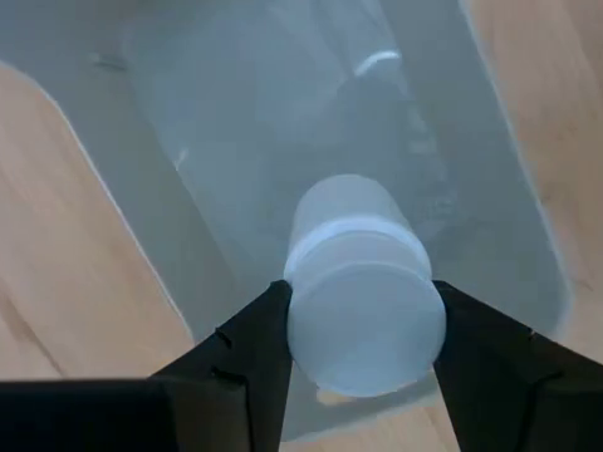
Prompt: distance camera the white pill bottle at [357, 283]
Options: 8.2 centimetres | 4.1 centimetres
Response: 8.2 centimetres

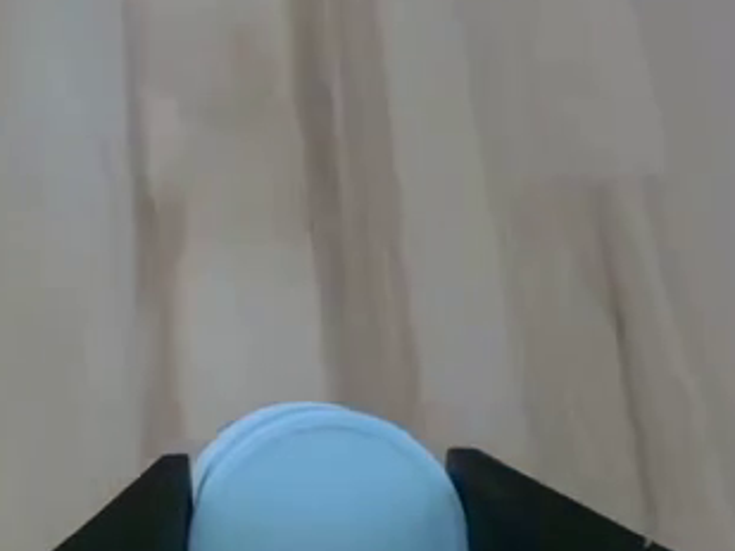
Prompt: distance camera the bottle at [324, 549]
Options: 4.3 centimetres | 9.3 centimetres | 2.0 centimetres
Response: 9.3 centimetres

